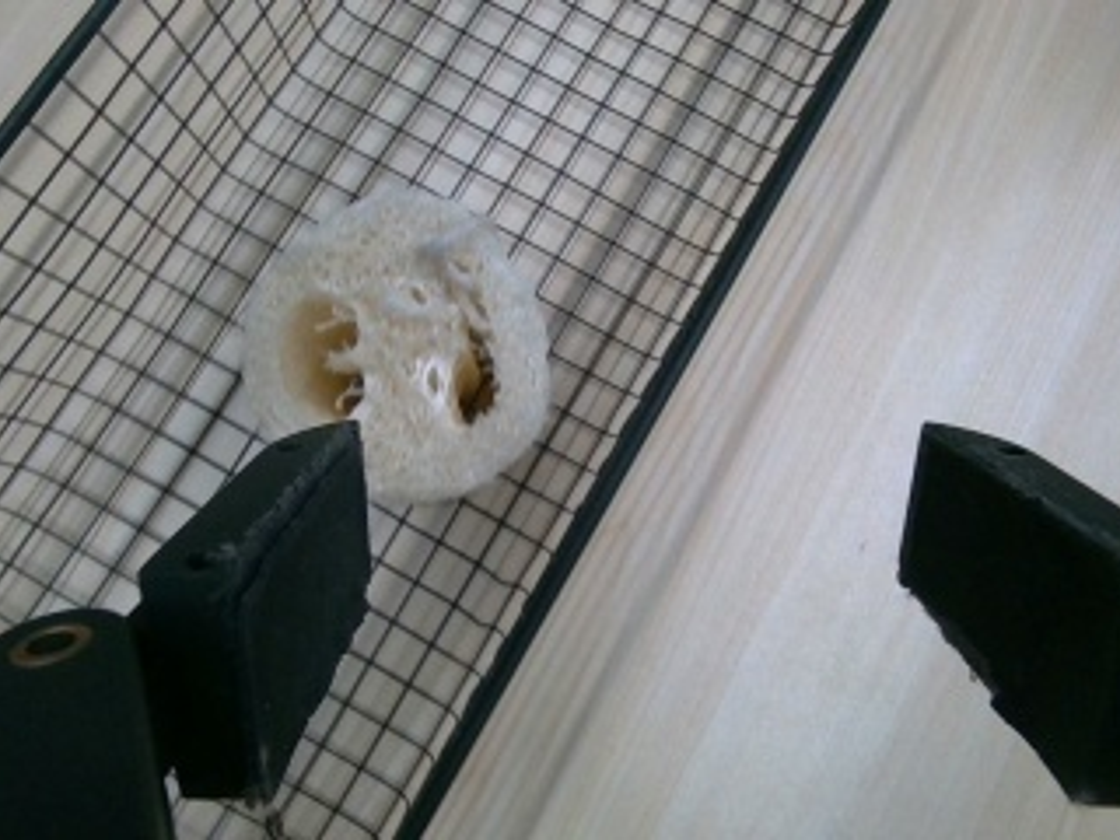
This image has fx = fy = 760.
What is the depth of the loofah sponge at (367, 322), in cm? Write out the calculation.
True size ≈ 6.0 cm
Opposite edges: (270, 268), (541, 421)
Size in pixels = √((541 - 270)² + (421 - 268)²) = 311 px
Depth = focal length × true size / size in pixels = 760 × 6.0 / 311 = 14.7 cm
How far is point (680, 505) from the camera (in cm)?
22.6
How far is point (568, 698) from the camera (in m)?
0.216
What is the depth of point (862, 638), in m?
0.222
